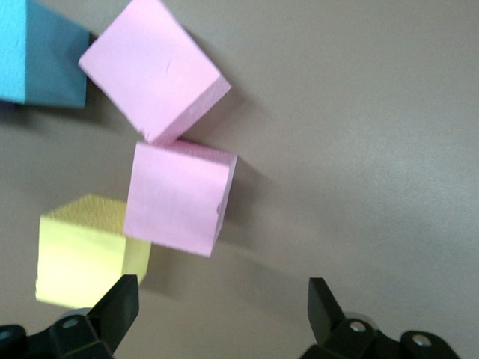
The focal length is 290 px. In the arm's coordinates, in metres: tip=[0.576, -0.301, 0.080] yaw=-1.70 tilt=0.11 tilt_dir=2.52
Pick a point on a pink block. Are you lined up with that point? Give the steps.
Pink block: at (180, 197)
Spot straight below the gripper: (235, 236)
Error right in the image: about -0.029 m
Error up in the image: about 0.049 m
Image right, in the arm's axes = (cos(yaw), sin(yaw)) = (cos(-1.70), sin(-1.70)) = (-0.129, -0.992)
Image up, in the arm's axes = (-sin(yaw), cos(yaw)) = (0.992, -0.129)
Move = error right * image right + error up * image up = -0.029 * (-0.129, -0.992) + 0.049 * (0.992, -0.129) = (0.052, 0.022) m
Target = tip + move = (0.576, -0.301) + (0.052, 0.022) = (0.628, -0.279) m
Length of the move = sqrt(0.052^2 + 0.022^2) = 0.056 m
Lined up (within 0.02 m)? 0.056 >= 0.02, so no
